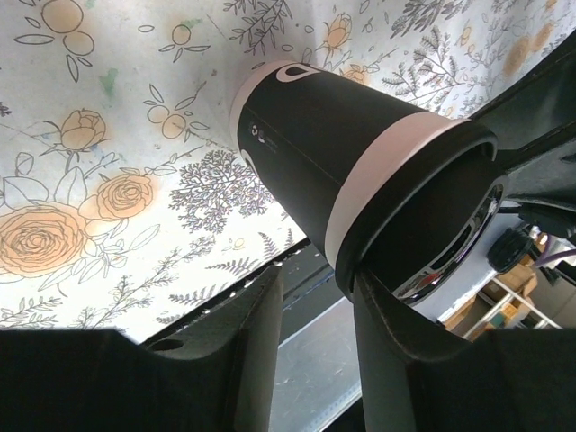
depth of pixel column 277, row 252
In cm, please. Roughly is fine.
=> 31 cm
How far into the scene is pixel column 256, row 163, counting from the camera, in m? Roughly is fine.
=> 0.19 m
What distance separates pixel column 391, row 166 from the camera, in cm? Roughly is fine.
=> 13 cm
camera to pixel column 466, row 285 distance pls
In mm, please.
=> 776 mm
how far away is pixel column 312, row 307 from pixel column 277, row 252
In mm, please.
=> 109 mm
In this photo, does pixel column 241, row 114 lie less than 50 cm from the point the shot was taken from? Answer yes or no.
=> Yes
